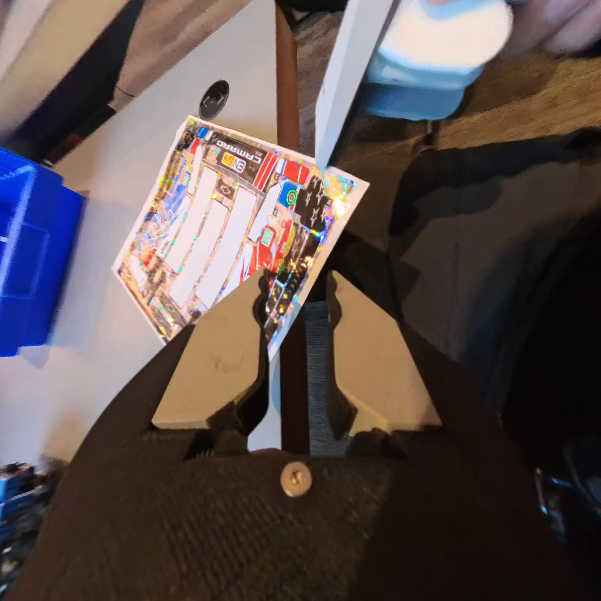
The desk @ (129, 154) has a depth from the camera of 27.3 centimeters.
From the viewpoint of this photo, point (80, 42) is 23.6 centimeters away.
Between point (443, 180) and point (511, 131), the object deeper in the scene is point (511, 131).
